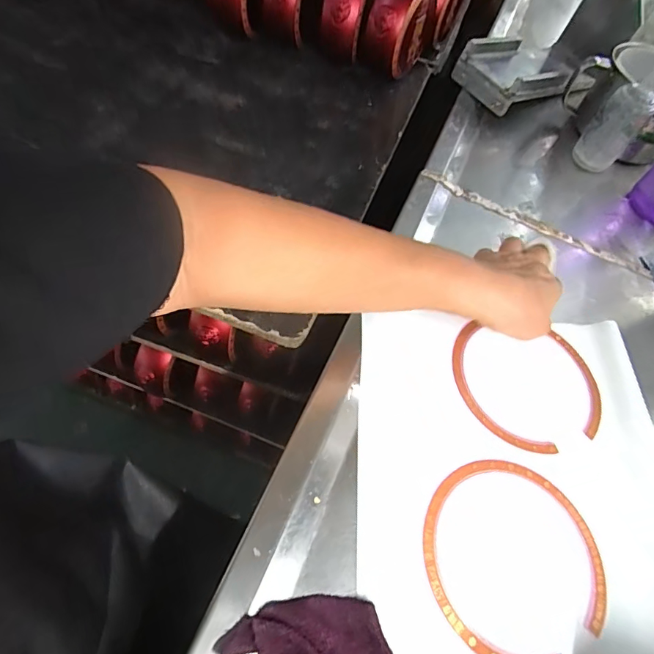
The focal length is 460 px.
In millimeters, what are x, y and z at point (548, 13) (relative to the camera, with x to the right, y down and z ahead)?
(442, -626, 910)

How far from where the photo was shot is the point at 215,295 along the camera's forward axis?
0.28m

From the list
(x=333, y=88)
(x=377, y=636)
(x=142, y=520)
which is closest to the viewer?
(x=377, y=636)

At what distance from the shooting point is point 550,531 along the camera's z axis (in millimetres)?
352

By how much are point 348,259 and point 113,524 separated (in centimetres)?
26.6

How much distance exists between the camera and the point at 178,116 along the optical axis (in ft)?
2.08

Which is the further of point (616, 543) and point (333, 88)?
point (333, 88)

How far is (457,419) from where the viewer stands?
0.39 meters

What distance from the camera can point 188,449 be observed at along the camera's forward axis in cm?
91.0

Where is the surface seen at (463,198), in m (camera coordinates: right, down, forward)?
(0.162, -0.152, 0.538)

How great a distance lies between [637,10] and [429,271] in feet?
2.17

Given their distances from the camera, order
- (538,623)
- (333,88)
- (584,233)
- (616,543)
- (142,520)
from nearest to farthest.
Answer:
(538,623) < (616,543) < (142,520) < (584,233) < (333,88)

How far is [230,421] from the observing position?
741mm

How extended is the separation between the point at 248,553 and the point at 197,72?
2.221ft

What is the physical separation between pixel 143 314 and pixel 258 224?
0.278ft

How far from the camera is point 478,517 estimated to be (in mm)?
347

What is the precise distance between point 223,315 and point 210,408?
31.5cm

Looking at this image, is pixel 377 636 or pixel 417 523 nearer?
pixel 377 636

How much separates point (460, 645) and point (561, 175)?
56.3 cm

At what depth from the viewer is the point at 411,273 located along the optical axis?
0.31 metres

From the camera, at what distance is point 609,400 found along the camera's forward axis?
0.42 meters

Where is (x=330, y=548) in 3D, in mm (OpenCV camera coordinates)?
(2, 155, 320)
